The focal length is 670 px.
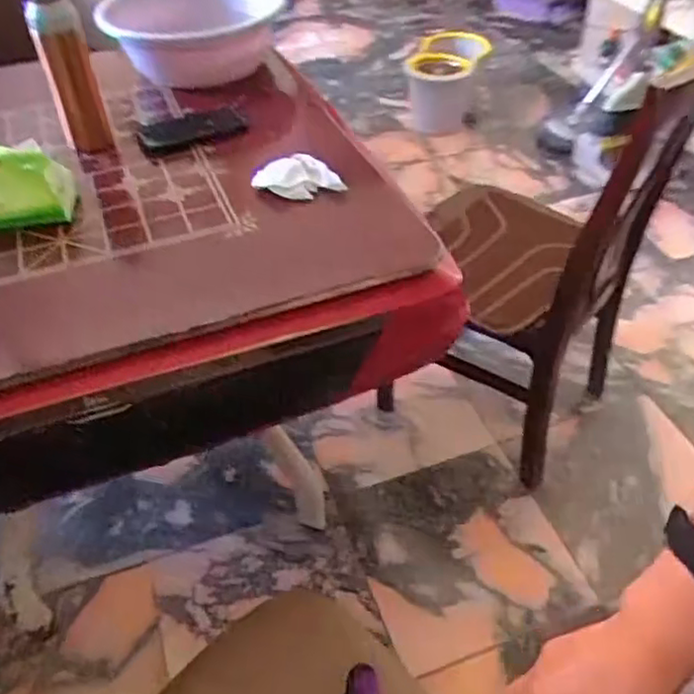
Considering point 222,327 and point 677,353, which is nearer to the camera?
point 222,327

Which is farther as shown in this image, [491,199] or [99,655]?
[491,199]

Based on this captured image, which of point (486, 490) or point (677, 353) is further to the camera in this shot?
point (677, 353)

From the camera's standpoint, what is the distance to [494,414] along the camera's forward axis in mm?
1738

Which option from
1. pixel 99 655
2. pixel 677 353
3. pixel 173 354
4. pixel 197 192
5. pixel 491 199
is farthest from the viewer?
pixel 677 353

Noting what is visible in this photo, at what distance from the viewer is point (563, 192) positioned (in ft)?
8.533

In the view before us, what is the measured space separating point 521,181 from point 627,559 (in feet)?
5.978

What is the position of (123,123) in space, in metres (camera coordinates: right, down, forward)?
(-0.369, -0.369, 1.108)

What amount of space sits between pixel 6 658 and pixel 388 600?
29.00 inches

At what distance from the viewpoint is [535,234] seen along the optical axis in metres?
1.555

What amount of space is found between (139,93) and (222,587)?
3.135 feet

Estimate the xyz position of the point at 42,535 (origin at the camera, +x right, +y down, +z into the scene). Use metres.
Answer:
(-0.634, 0.391, 1.392)

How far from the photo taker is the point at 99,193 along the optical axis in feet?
3.046

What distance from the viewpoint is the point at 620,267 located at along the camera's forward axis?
1.359 m

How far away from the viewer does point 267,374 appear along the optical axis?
809mm

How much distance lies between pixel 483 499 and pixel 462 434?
0.190m

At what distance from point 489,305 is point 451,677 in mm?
691

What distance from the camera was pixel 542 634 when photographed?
1.292 meters

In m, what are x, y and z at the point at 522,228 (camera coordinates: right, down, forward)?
(0.402, -0.271, 1.543)

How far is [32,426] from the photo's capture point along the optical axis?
0.717 metres

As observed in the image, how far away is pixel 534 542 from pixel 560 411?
1.487 ft

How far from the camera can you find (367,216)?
3.217ft

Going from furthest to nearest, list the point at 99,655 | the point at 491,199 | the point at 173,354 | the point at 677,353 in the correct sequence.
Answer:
the point at 677,353, the point at 491,199, the point at 99,655, the point at 173,354
